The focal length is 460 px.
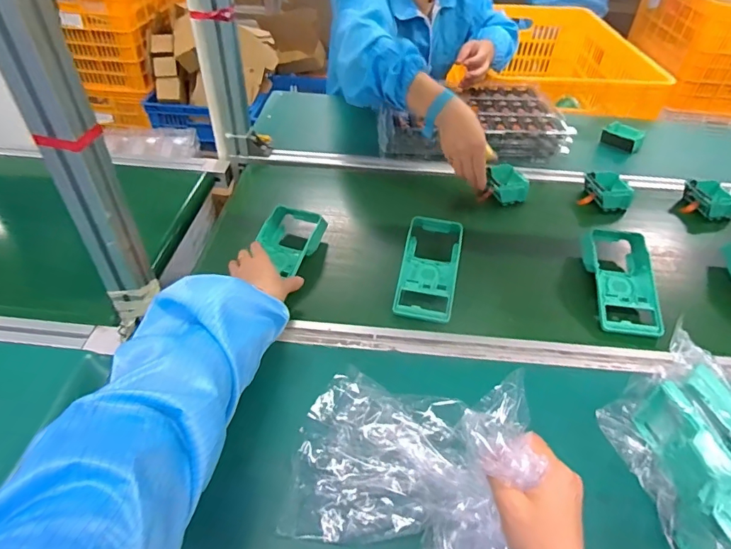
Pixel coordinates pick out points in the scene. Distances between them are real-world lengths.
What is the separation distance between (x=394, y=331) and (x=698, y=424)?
1.110 feet

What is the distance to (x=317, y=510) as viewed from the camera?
17.29 inches

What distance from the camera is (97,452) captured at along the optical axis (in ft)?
0.938

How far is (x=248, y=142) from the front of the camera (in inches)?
35.77

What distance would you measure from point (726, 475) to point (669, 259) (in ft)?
1.395

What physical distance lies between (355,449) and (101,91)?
6.557 ft

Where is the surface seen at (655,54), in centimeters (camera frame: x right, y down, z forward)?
(134.8, -102.2, 213.8)

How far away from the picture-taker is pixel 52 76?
1.317 feet

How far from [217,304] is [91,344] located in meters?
0.290

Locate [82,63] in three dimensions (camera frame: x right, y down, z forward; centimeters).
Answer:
(-106.9, -79.6, 173.7)

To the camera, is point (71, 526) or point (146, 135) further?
point (146, 135)

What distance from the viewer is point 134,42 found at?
1817 millimetres

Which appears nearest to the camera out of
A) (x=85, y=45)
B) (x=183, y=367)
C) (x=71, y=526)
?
(x=71, y=526)

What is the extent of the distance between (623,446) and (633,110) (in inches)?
38.75

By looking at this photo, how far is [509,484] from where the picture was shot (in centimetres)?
36.5

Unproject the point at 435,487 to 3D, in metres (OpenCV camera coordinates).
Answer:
(0.067, 0.203, 0.440)

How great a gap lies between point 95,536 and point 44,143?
0.346 meters

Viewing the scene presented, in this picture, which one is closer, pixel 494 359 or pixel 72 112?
pixel 72 112

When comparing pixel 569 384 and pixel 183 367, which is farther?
pixel 569 384

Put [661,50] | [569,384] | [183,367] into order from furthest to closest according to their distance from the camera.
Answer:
[661,50]
[569,384]
[183,367]

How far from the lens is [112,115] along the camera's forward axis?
6.477 ft

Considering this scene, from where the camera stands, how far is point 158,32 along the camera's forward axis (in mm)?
1864

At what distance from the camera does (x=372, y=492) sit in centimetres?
44.6
